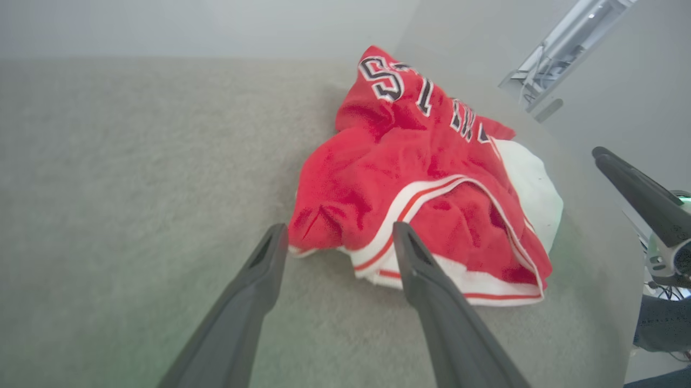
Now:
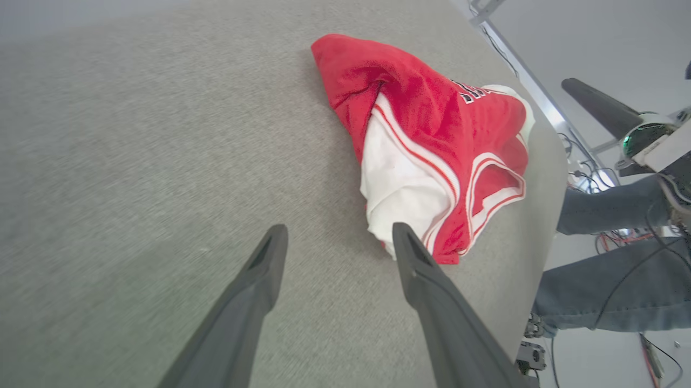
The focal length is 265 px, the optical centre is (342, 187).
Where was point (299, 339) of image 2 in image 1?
[358, 305]
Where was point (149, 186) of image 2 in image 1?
[257, 134]
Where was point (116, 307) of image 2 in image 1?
[204, 208]
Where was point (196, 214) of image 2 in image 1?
[288, 163]
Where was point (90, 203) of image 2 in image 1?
[212, 132]
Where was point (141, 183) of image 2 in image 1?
[252, 131]
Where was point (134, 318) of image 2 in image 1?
[215, 222]
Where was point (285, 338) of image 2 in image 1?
[345, 297]
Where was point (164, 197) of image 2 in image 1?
[266, 144]
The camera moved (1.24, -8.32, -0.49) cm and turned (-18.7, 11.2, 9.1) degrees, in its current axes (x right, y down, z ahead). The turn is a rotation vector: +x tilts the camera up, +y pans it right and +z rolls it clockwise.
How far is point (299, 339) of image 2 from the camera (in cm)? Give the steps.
Match in image 1: (358, 305)
Lens distortion: small
Without the rotation = (358, 305) rotated by (18.7, -11.2, -9.1) degrees = (317, 212)
Disparity in y = 212 - 339 = -127 px
Pixels from centre = 212 - 187 = 25 px
Depth = (focal length · move down - pixels from centre · move ahead) / disparity = (265 · (-8.32) - 25 · (-0.49)) / (-127) = (-2204.8 - (-12.25)) / (-127) = -2192.55 / (-127) = 17.3 cm
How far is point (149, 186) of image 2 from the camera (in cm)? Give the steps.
Match in image 1: (257, 134)
Lens distortion: small
Without the rotation = (257, 134) rotated by (18.7, -11.2, -9.1) degrees = (162, 46)
Disparity in y = 46 - 186 = -140 px
Pixels from centre = 46 - 187 = -141 px
Depth = (focal length · move down - pixels from centre · move ahead) / disparity = (265 · (-8.32) - (-141) · (-0.49)) / (-140) = (-2204.8 - 69.09) / (-140) = -2273.89 / (-140) = 16.2 cm
